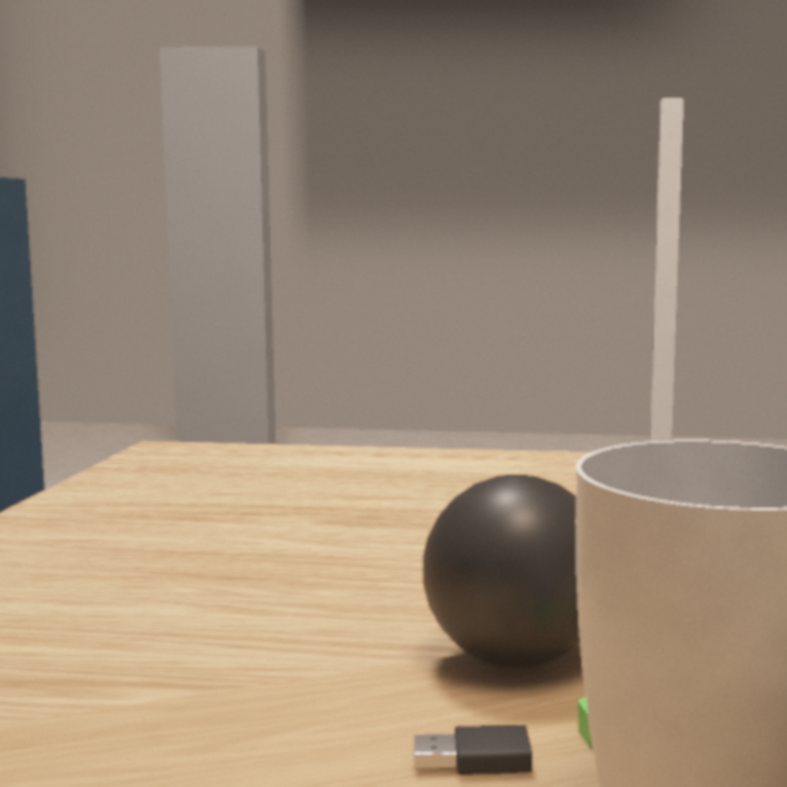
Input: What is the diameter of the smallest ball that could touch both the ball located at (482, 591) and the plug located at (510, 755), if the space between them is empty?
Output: 3.5 cm.
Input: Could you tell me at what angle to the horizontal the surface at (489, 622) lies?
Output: 77 deg.
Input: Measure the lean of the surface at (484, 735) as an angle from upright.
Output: 90 deg.
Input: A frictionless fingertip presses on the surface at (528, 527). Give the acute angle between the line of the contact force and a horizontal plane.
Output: 41 deg.
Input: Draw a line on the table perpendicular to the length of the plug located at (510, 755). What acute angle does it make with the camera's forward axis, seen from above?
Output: 1 deg.
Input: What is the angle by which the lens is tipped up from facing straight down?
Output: 81 deg.
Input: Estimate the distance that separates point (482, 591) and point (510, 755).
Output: 5.9 cm.
